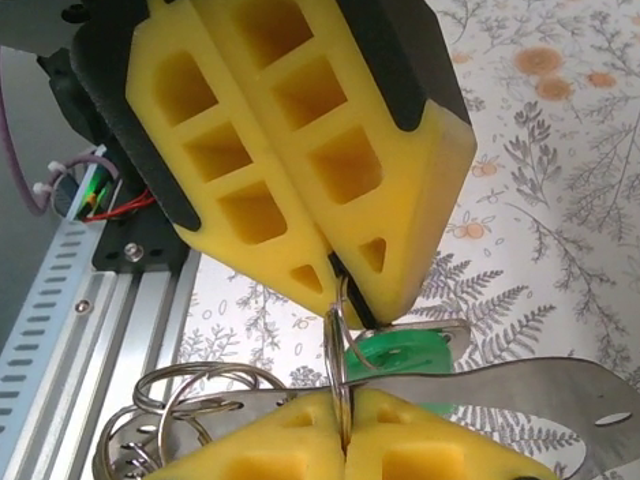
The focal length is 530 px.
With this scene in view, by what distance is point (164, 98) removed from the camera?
0.287 ft

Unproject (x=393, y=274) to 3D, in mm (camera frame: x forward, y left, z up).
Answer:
(87, -12, -6)

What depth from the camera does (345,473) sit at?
2.66 inches

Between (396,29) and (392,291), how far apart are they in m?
0.041

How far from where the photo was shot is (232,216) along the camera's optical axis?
0.093m

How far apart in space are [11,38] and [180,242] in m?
0.292

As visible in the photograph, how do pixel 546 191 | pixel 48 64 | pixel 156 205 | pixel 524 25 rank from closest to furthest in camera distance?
pixel 48 64
pixel 546 191
pixel 156 205
pixel 524 25

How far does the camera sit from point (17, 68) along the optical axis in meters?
0.617

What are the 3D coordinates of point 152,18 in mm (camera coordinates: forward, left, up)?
(81, 26, 34)

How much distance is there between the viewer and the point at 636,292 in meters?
0.307

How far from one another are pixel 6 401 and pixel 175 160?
0.335m

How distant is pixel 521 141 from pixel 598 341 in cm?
16.7

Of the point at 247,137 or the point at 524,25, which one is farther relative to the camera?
the point at 524,25

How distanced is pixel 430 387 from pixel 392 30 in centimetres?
7.0

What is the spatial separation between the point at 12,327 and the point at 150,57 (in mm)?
369

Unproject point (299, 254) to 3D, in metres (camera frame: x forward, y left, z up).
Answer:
(0.091, 0.003, -0.002)

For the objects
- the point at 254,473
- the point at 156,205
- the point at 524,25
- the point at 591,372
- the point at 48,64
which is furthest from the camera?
the point at 524,25

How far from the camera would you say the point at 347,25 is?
2.87 inches

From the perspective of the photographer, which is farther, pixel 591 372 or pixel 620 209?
pixel 620 209

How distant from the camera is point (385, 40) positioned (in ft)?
0.237

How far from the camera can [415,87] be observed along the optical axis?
7.3cm

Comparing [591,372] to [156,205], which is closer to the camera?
[591,372]

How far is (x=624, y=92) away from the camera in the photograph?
15.98 inches
